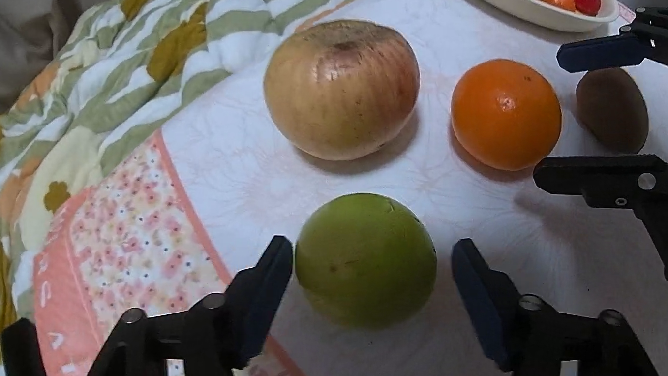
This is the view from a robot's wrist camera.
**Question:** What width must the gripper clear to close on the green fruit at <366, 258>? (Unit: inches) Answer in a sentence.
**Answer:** The estimated width of the green fruit at <366, 258> is 1.9in.

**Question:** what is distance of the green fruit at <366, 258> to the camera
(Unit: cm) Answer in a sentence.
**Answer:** In this image, the depth of the green fruit at <366, 258> is roughly 8.9cm.

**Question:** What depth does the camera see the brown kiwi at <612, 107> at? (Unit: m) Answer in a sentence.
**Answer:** Measured from the camera, the brown kiwi at <612, 107> is 0.141m away.

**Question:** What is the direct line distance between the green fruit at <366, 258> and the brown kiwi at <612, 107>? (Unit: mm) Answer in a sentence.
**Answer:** distance from the green fruit at <366, 258> to the brown kiwi at <612, 107> is roughly 169mm

